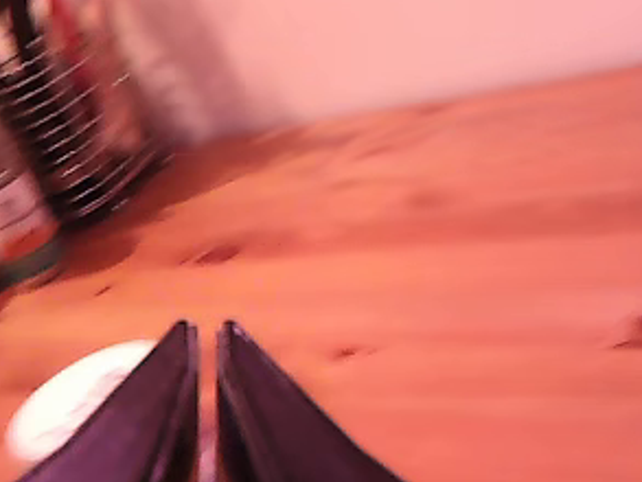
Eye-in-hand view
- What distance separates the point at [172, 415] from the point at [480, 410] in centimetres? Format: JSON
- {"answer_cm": 37.2}
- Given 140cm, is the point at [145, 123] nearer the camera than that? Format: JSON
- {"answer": true}
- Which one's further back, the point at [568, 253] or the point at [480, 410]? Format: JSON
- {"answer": "point at [568, 253]"}
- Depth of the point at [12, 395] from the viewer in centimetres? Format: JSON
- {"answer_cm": 63.0}
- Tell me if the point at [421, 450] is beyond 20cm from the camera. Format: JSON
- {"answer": true}
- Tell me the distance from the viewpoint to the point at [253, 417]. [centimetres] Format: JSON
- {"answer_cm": 10.4}
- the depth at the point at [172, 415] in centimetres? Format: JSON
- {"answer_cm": 10.4}
